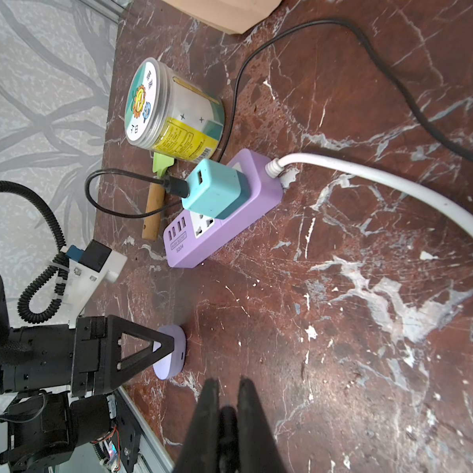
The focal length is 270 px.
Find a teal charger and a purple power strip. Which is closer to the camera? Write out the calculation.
Teal charger: at (220, 189), depth ≈ 20.8 cm
Purple power strip: at (189, 250), depth ≈ 29.3 cm
Comparison: 20.8 < 29.3
Closer: teal charger
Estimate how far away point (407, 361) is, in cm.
16.5
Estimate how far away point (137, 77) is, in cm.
29.0
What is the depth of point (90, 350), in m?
0.249
